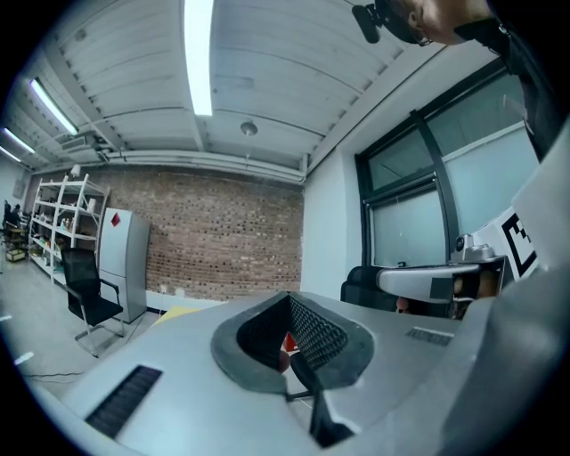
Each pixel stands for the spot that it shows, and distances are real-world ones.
I'm wondering how far the point at (395, 204) is from the point at (227, 290). 2.42 meters
What distance is the point at (227, 290) from the camera at? 1.83 meters
Estimate how far the point at (239, 151) lies from the point at (264, 210) in the physical scene. 1.11 meters
Of the two, the point at (264, 210) and the point at (395, 204), which one is farther back? the point at (264, 210)
Compare the depth of the point at (224, 109) and the point at (239, 151). Which is farther? the point at (239, 151)
Depth-wise, how much farther is the point at (330, 175) than the point at (246, 134)? 0.47 meters
